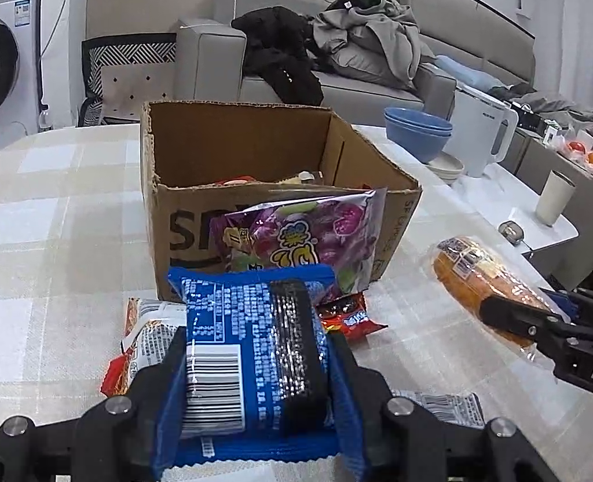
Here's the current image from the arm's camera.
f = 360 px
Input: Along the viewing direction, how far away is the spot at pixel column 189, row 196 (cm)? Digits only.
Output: 24
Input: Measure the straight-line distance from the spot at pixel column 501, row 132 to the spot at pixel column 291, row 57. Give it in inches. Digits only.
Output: 41
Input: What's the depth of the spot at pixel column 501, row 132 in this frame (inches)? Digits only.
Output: 43
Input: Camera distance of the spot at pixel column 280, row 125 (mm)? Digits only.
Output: 433
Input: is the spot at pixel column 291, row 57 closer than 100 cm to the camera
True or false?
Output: false
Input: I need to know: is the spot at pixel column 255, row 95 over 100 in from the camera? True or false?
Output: false
